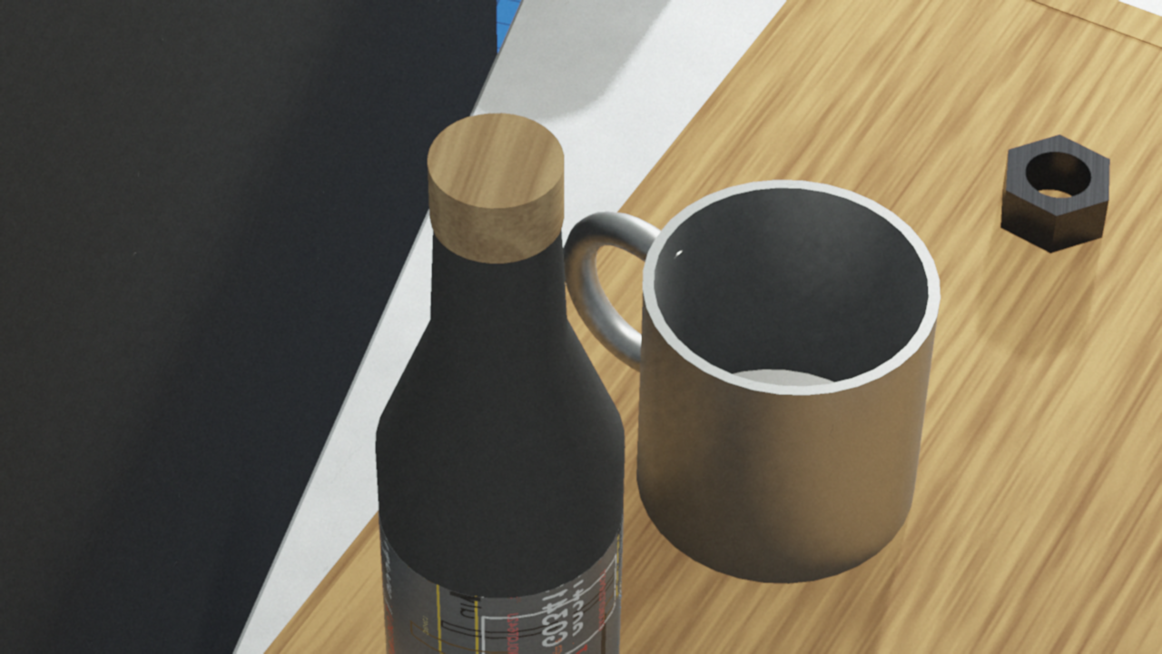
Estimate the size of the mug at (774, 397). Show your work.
Physical span ≈ 11.4 cm
Edge pixels: (734, 186), (809, 581)
Span in pixels = √((809 - 734)² + (581 - 186)²) = 402 px
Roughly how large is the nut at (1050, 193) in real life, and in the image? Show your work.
Physical span ≈ 3.3 cm
Edge pixels: (1002, 190), (1108, 197)
Span in pixels = √((1108 - 1002)² + (197 - 190)²) = 106 px
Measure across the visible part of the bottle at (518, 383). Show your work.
Physical span ≈ 4.8 cm
Edge pixels: (397, 383), (603, 383)
Span in pixels = 603 - 397 = 206 px
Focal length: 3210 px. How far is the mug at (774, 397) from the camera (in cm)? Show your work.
Depth = focal length · physical span / span in pixels = 3210 · 11.4 / 402 = 91.0 cm
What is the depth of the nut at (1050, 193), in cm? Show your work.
Depth = focal length · physical span / span in pixels = 3210 · 3.3 / 106 = 99.9 cm
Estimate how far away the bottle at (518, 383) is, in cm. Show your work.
Depth = focal length · physical span / span in pixels = 3210 · 4.8 / 206 = 74.8 cm
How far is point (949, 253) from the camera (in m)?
1.006
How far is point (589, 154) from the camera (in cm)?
147.4
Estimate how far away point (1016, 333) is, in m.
0.983
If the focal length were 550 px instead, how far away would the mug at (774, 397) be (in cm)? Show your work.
Depth = focal length · physical span / span in pixels = 550 · 11.4 / 402 = 15.6 cm
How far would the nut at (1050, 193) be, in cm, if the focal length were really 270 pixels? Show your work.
Depth = focal length · physical span / span in pixels = 270 · 3.3 / 106 = 8.4 cm
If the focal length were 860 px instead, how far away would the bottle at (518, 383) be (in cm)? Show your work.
Depth = focal length · physical span / span in pixels = 860 · 4.8 / 206 = 20.0 cm
